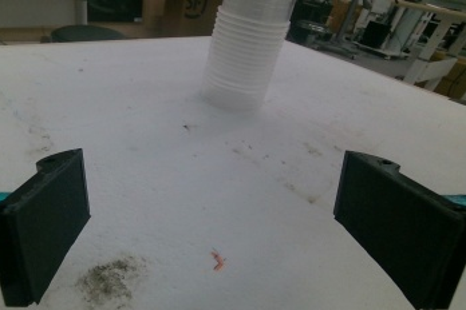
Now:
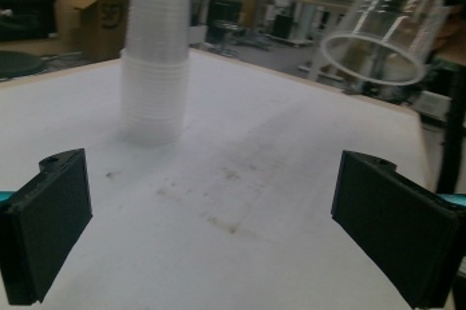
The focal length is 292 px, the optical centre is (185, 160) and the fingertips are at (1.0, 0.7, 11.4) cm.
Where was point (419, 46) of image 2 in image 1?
out of view
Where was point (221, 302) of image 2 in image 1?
[293, 262]
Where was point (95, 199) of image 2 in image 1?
[171, 145]
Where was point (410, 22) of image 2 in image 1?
out of view
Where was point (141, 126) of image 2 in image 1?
[223, 87]
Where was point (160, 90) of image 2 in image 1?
[251, 49]
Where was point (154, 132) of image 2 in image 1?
[236, 96]
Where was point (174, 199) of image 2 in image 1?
[250, 160]
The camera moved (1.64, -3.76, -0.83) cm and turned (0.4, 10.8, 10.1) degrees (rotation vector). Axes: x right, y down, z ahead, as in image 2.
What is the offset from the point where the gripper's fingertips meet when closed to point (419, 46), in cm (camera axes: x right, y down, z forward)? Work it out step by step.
In image 1: out of view, so can't triangulate
Depth ≈ 20.4 cm
Right of the camera ≈ 16.6 cm
Down from the camera ≈ -8.1 cm
From the fingertips = (right, down, depth) - fingertips = (16.6, -8.1, 20.4) - (1.0, 0.7, 11.4) = (15.6, -8.8, 9.0) cm
Between the fingers? no
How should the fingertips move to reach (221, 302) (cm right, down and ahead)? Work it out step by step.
In image 1: (293, 262)
Lens distortion: small
With the camera's turn undone = (293, 262) rotated by (-0.4, -10.8, -10.1) degrees = (249, 244)
Shift in y = 244 - 302 = -58 px
Pixels from centre = 244 - 160 = 84 px
Depth = (focal length * move down - pixels from centre * move ahead) / shift = (292 * (-3.76) - 84 * (-0.83)) / (-58) = (-1097.92 - (-69.72)) / (-58) = -1028.2 / (-58) = 17.7 cm
Right of the camera = (x - centre x) * depth / focal length = (221 - 185) * 17.7 / 292 = 2.2 cm
Down from the camera = (y - centre y) * depth / focal length = (302 - 160) * 17.7 / 292 = 8.6 cm
From the fingertips = (right, down, depth) - fingertips = (2.2, 8.6, 17.7) - (1.0, 0.7, 11.4) = (1.2, 7.9, 6.3) cm
Between the fingers? no
